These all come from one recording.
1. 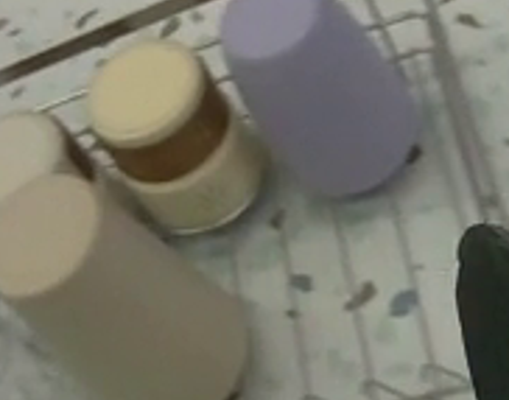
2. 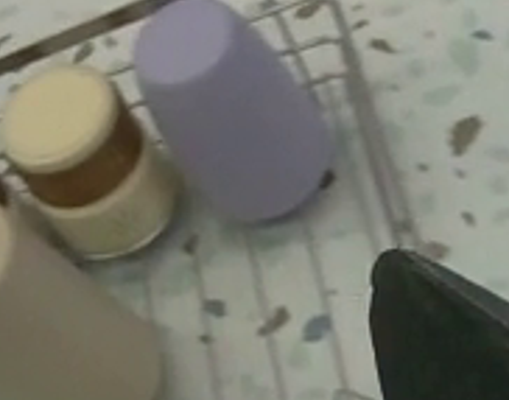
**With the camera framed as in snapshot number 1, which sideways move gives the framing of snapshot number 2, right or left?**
right

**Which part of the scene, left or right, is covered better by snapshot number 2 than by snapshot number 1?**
right

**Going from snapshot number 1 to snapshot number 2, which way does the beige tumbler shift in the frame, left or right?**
left

